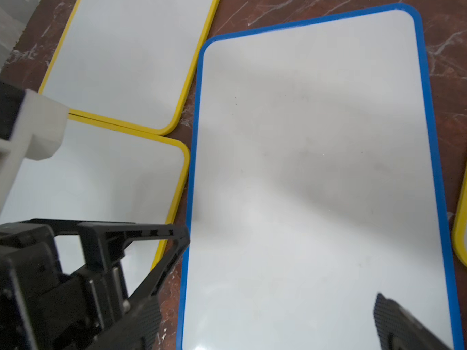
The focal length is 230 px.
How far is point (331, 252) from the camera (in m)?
0.184
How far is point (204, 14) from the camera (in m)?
0.257
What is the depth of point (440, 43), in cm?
19.7
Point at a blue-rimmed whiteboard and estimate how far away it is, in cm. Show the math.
Location: (317, 219)
Edges: (187, 216), (442, 185)
Size in pixels = √((442 − 187)² + (216 − 185)²) = 257 px
Physical size ≈ 21.5 cm
Depth = focal length × physical size / size in pixels = 230 × 21.5 / 257 = 19.2 cm
